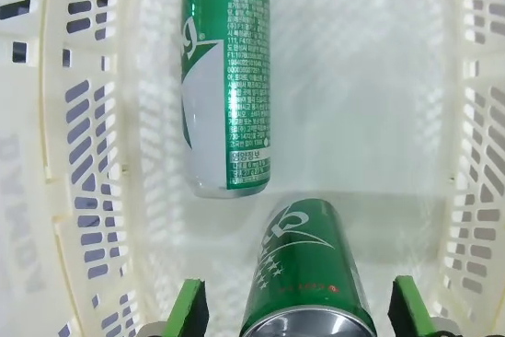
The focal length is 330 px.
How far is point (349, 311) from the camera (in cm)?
10.3
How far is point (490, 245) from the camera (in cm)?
15.8
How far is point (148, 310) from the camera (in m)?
0.253
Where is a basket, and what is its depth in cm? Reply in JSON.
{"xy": [420, 93], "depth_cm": 20.3}
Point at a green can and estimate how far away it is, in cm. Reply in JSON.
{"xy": [224, 15], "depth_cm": 15.3}
